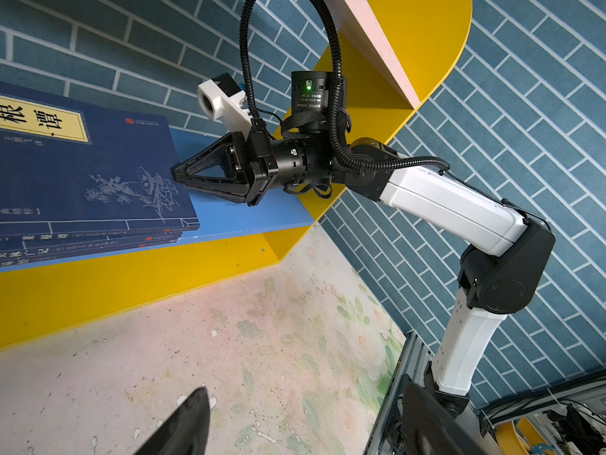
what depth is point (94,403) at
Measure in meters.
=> 0.263
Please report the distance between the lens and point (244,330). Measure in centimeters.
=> 43.4
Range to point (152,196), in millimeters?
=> 260
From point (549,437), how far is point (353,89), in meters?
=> 1.201
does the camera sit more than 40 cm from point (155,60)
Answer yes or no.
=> Yes
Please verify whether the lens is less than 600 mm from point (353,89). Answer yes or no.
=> Yes
